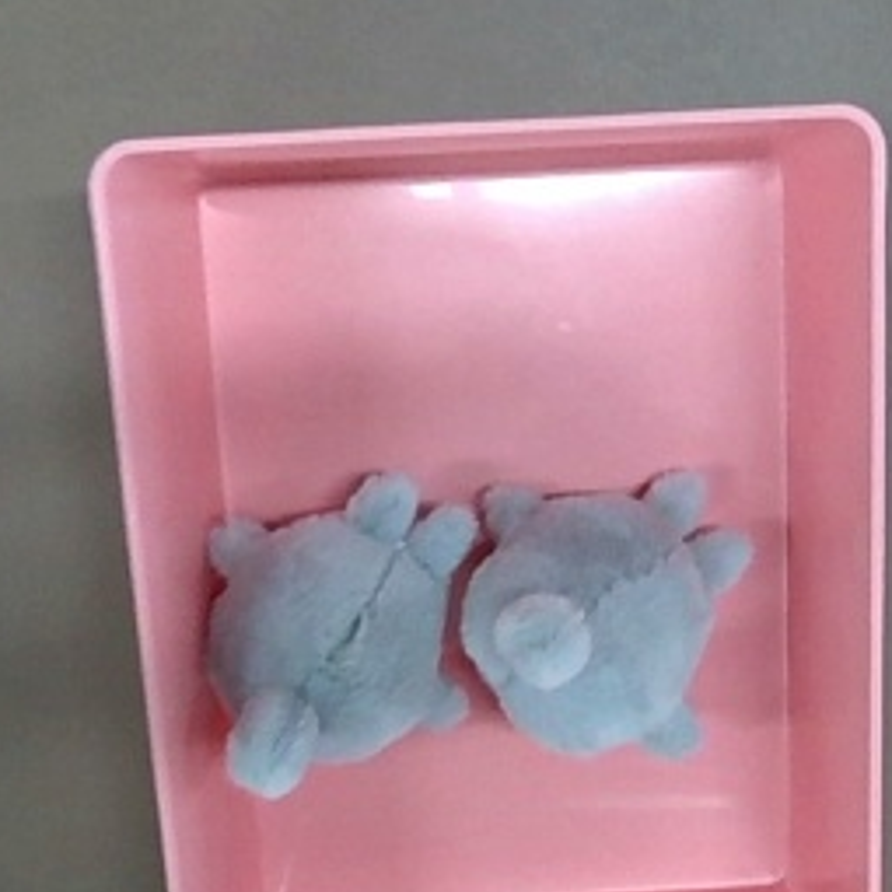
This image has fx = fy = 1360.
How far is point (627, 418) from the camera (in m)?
0.528
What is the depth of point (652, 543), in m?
0.496
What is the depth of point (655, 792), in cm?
56.2
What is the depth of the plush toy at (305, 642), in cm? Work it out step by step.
True size ≈ 8.8 cm
Endpoints: (211, 671), (446, 600)
Size in the image = √((446 - 211)² + (671 - 600)²) = 245 px
Depth = focal length · true size / size in the image = 1360 · 8.8 / 245 = 48.8 cm
